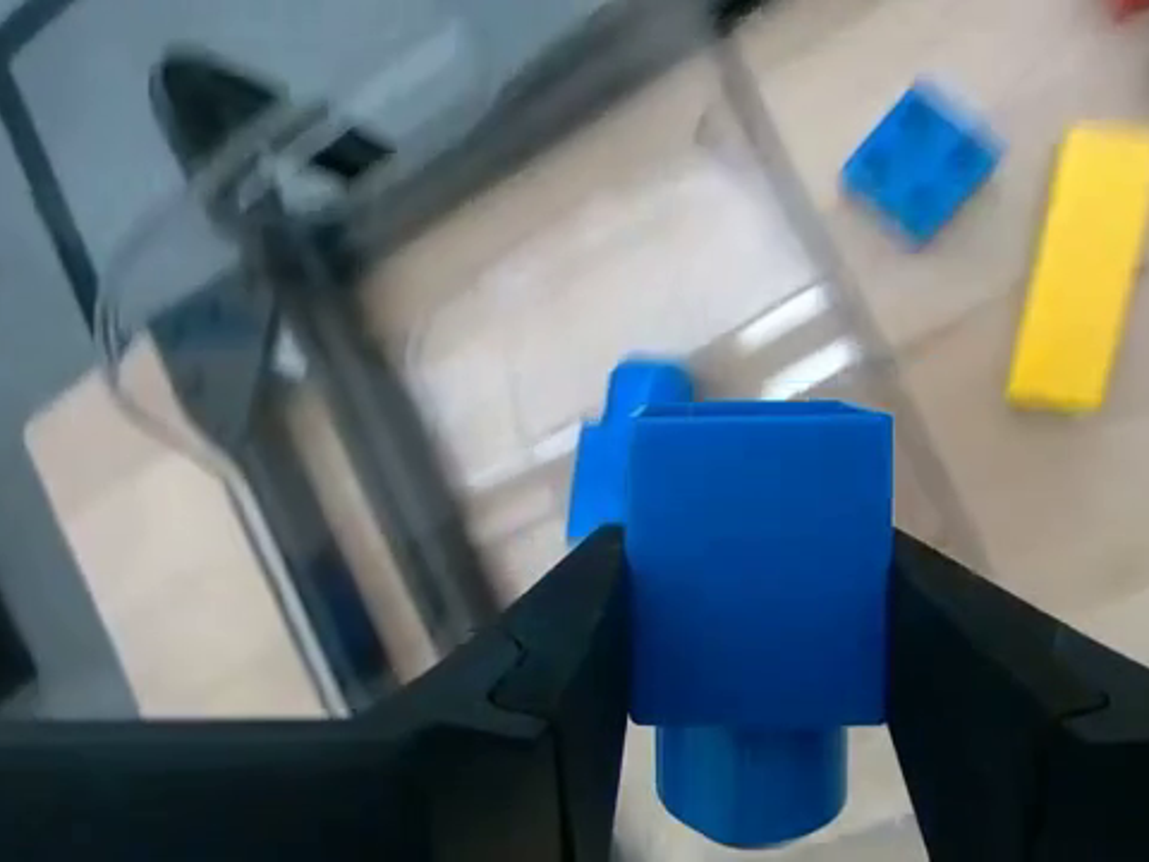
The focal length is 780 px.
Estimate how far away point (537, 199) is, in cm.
26.8
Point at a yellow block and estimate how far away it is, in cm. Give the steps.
Position in the image: (1109, 154)
Edges: (1054, 409), (1118, 129)
Apparent span = √((1118 − 1054)² + (409 − 129)²) = 287 px
Actual span ≈ 7.6 cm
Distance from the camera = focal length × actual span / apparent span = 780 × 7.6 / 287 = 20.7 cm
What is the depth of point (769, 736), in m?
0.09
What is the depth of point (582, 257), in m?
0.27
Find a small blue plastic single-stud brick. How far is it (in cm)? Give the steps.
Position in the image: (922, 164)
Edges: (880, 211), (964, 115)
Apparent span = √((964 − 880)² + (211 − 115)²) = 128 px
Actual span ≈ 3.3 cm
Distance from the camera = focal length × actual span / apparent span = 780 × 3.3 / 128 = 20.1 cm
